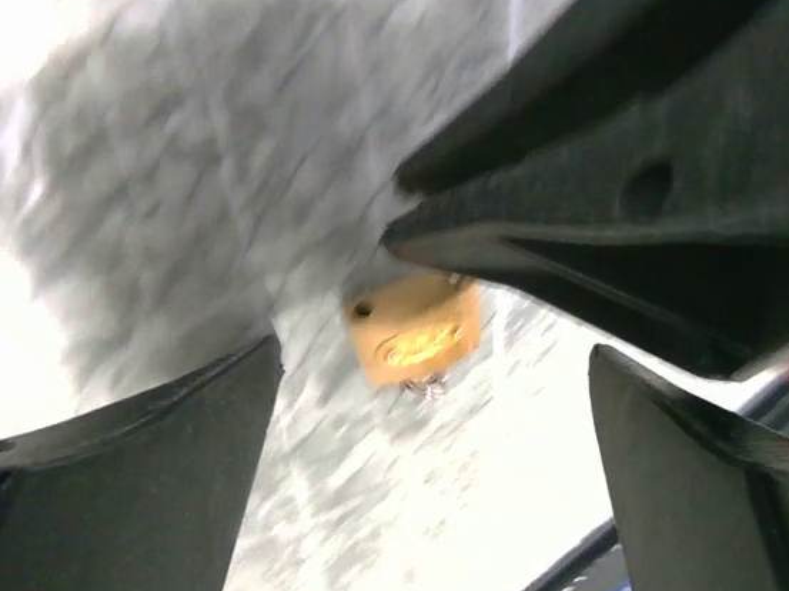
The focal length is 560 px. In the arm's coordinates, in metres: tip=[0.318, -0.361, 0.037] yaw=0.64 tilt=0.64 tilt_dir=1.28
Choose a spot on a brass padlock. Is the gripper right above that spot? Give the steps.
Brass padlock: at (414, 327)
Going straight down, the gripper lands at: (410, 329)
Offset right in the image ≈ 0.002 m
Offset up in the image ≈ -0.001 m
Image right, in the arm's axes = (cos(yaw), sin(yaw)) = (cos(0.64), sin(0.64)) = (0.802, 0.597)
Image up, in the arm's axes = (-sin(yaw), cos(yaw)) = (-0.597, 0.802)
Move = offset right × image right + offset up × image up = 0.002 × (0.802, 0.597) + (-0.001) × (-0.597, 0.802) = (0.002, 0.000) m
Goal = tip + move = (0.318, -0.361) + (0.002, 0.000) = (0.320, -0.361) m
Length of the move = √(0.002² + 0.000²) = 0.002 m
Lined up (within 0.02 m)? 0.002 < 0.02, so yes
